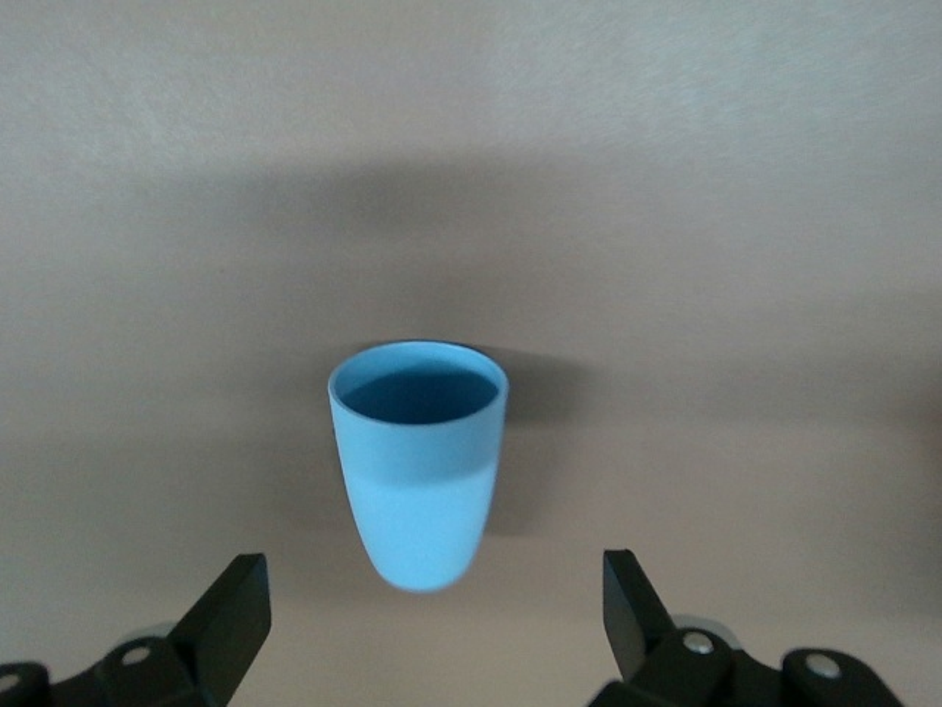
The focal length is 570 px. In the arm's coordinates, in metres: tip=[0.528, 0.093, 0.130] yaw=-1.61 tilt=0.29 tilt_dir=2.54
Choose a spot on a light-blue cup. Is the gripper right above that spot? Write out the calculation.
Light-blue cup: pixel (417, 405)
Going straight down, the gripper lands at: (477, 430)
Offset right in the picture ≈ -0.037 m
Offset up in the picture ≈ -0.011 m (measured in the arm's xy plane; from this camera angle, the point appears above the landing spot)
Picture right, in the arm's axes = (cos(yaw), sin(yaw)) = (cos(-1.61), sin(-1.61)) = (-0.039, -0.999)
Picture up, in the arm's axes = (-sin(yaw), cos(yaw)) = (0.999, -0.039)
Move = offset right × picture right + offset up × picture up = -0.037 × (-0.039, -0.999) + (-0.011) × (0.999, -0.039) = (-0.010, 0.037) m
New position = tip + move = (0.528, 0.093) + (-0.010, 0.037) = (0.518, 0.130) m
Distance to move = √((-0.010)² + 0.037²) = 0.038 m
Lined up (within 0.02 m)? 0.038 ≥ 0.02, so no
